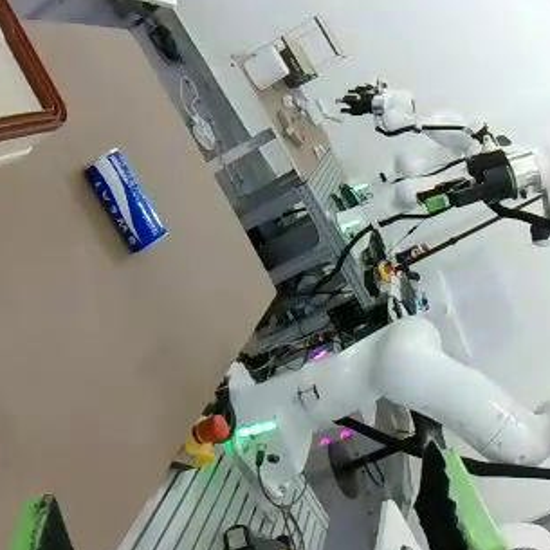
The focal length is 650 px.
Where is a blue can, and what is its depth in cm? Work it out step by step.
Position in the image: (112, 181)
Endpoints: (100, 159), (149, 243)
Apparent span = sqrt((149 - 100)^2 + (243 - 159)^2) = 97 px
Physical span ≈ 12.6 cm
Depth = focal length * physical span / apparent span = 650 * 12.6 / 97 = 84.4 cm
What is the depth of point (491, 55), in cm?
363.9
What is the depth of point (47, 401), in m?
0.609
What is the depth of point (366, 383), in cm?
107.5
